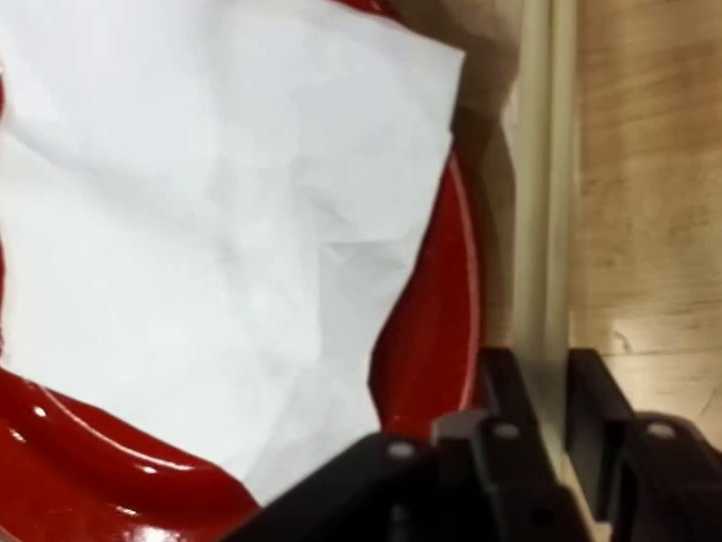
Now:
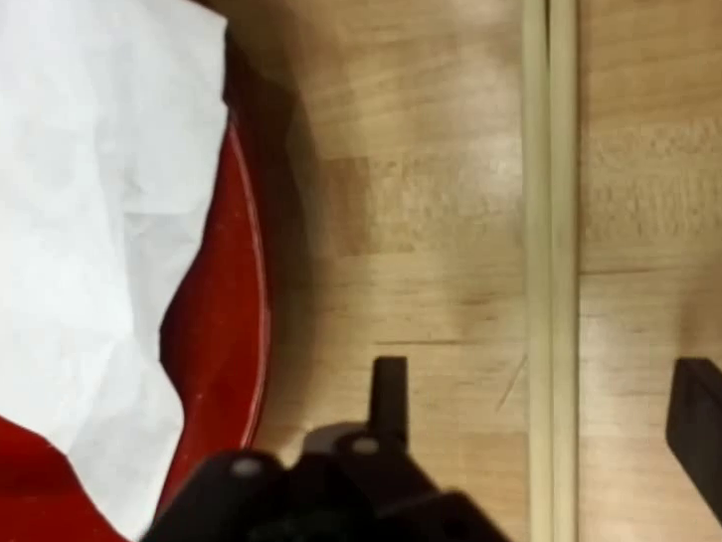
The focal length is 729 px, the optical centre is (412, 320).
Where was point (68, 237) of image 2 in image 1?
[257, 269]
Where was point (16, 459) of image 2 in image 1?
[189, 490]
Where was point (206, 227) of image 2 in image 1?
[419, 252]
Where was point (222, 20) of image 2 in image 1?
[460, 53]
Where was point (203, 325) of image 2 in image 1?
[404, 347]
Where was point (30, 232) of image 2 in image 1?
[216, 267]
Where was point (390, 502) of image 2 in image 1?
on the gripper
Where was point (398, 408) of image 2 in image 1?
on the gripper
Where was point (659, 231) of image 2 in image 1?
out of view
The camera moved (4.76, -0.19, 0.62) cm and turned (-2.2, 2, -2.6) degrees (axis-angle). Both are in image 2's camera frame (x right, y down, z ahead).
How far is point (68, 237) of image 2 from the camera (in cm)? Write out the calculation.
Match in image 1: (257, 269)
Lens distortion: small
With the camera's turn undone = (257, 269) rotated by (2.2, -2, 2.6) degrees = (233, 233)
Shift in x = 233 - 68 = 165 px
Pixels from centre = 233 - 412 = -179 px
Depth = (focal length · move right - pixels from centre · move ahead) / shift = (729 · 4.76 - (-179) · 0.62) / 165 = (3470.04 - (-110.98)) / 165 = 3581.02 / 165 = 21.7 cm
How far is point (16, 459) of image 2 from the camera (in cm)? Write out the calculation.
Match in image 1: (189, 490)
Lens distortion: small
With the camera's turn undone = (189, 490) rotated by (2.2, -2, 2.6) degrees = (156, 452)
Shift in x = 156 - 16 = 140 px
Pixels from centre = 156 - 412 = -256 px
Depth = (focal length · move right - pixels from centre · move ahead) / shift = (729 · 4.76 - (-256) · 0.62) / 140 = (3470.04 - (-158.72)) / 140 = 3628.76 / 140 = 25.9 cm
